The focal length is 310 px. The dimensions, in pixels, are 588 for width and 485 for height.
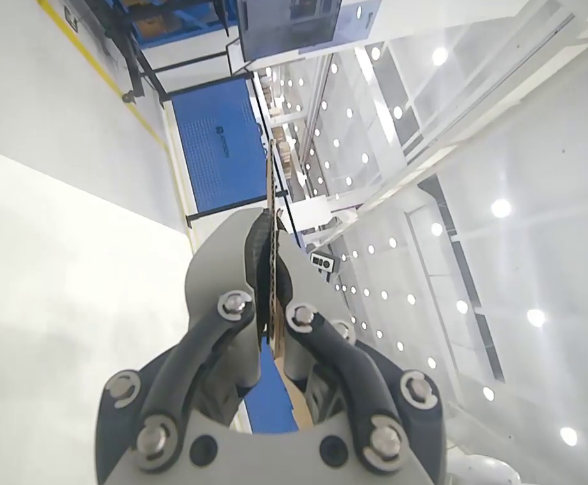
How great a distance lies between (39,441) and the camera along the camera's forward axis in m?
0.22

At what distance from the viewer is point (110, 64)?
7.188ft

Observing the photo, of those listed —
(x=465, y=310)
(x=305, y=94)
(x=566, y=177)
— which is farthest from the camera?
(x=305, y=94)

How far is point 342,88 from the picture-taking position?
6.29 meters

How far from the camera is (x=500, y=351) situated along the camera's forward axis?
15.144ft

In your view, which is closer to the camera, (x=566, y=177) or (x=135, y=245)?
(x=135, y=245)

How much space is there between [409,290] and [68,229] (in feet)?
22.42

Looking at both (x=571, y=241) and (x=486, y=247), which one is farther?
(x=486, y=247)

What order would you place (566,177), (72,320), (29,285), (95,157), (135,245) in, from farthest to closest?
(566,177) > (95,157) > (135,245) > (72,320) > (29,285)

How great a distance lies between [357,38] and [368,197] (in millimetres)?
3429

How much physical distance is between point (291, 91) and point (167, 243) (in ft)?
21.04

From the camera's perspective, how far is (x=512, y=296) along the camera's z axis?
14.219 ft

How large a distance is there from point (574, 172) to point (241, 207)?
3767mm

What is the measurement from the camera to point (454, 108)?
170.63 inches

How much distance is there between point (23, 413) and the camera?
0.21 metres

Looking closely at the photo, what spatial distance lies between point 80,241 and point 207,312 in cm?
35.0

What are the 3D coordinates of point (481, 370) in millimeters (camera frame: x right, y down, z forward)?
(3023, 2061, 5012)

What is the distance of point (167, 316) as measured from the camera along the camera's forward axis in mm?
582

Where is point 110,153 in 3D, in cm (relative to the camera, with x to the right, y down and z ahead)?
(-117.2, -56.5, 183.7)

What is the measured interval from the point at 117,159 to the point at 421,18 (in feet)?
11.98

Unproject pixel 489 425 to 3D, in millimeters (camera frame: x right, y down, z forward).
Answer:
(3135, 2929, 4932)

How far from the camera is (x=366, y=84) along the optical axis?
549.3 centimetres
